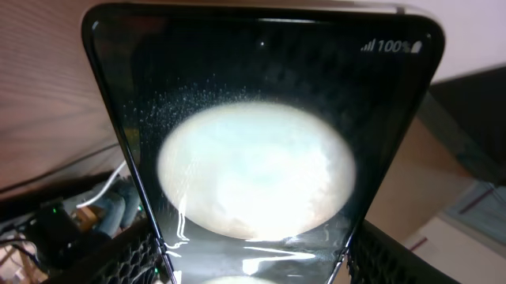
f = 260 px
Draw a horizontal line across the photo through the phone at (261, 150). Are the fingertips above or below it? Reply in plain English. In the photo, the fingertips are below the phone at (261, 150).
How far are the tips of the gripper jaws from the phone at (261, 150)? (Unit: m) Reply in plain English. The phone at (261, 150) is located 0.041 m from the end effector's fingertips.
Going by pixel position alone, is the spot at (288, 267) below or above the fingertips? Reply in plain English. The spot at (288, 267) appears below the fingertips in the picture.
